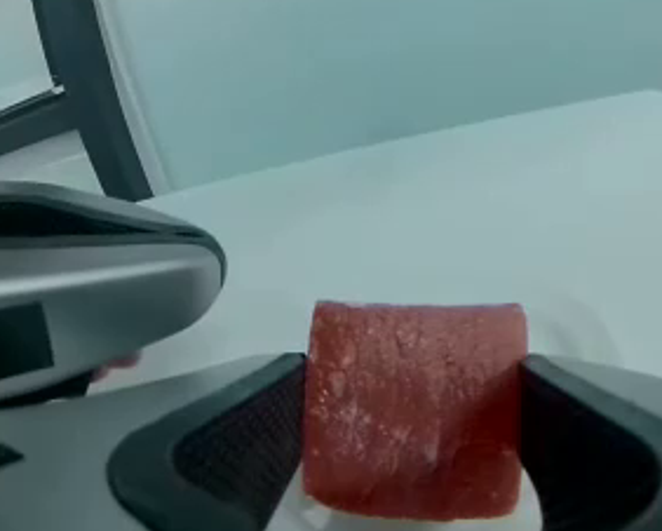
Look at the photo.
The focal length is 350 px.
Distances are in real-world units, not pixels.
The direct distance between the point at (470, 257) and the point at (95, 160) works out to 820 millimetres.
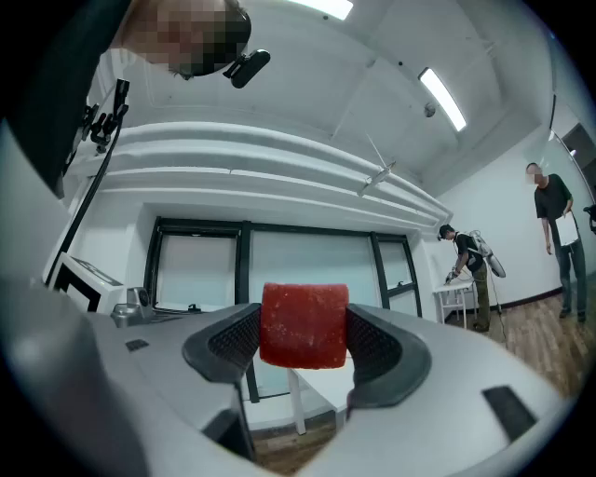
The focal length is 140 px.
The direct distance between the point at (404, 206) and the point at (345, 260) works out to 1115 millimetres.
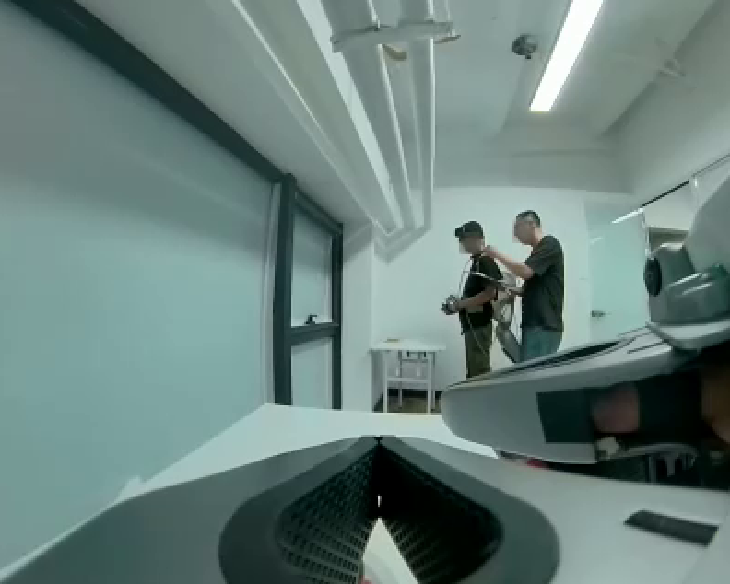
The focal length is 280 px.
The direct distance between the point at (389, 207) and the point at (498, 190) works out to 1528 millimetres.
